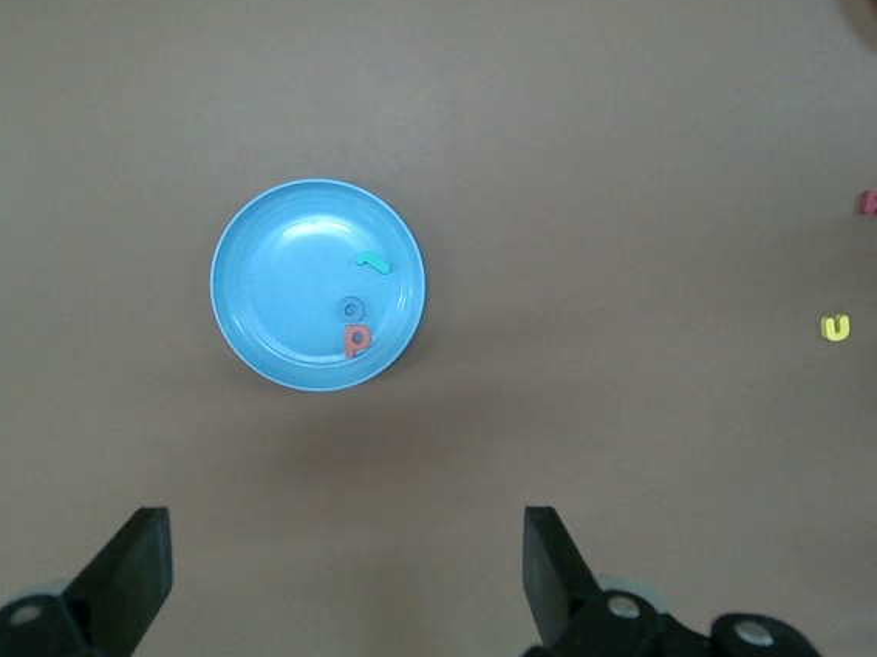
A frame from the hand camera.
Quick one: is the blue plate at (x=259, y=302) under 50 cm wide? yes
